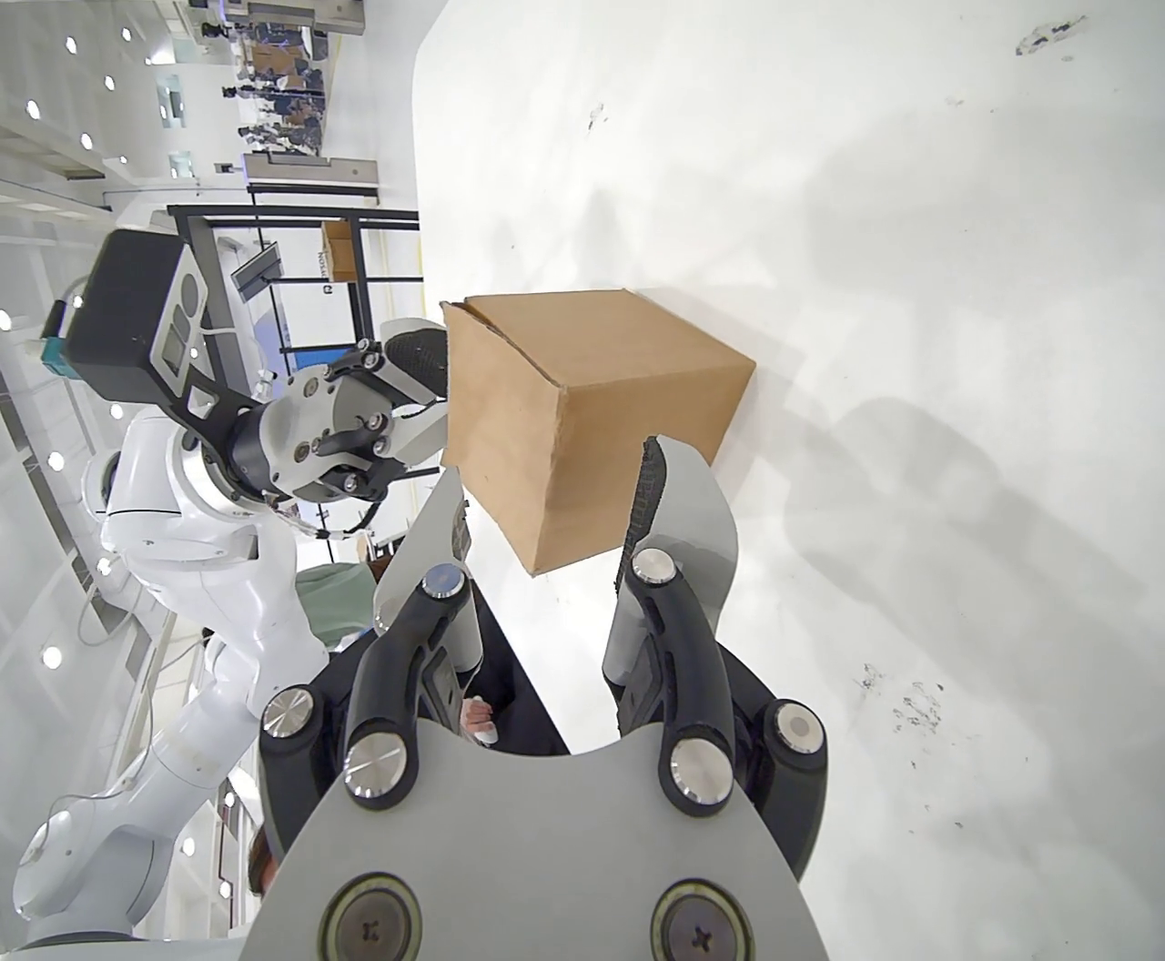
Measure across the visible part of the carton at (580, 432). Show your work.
True span ~ 11.4 cm
Endpoints: (450, 437), (728, 427)
Span in pixels = sqrt((728 - 450)**2 + (437 - 427)**2) = 278 px
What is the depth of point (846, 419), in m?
0.126
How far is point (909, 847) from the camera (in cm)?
12.5
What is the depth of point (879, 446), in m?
0.119
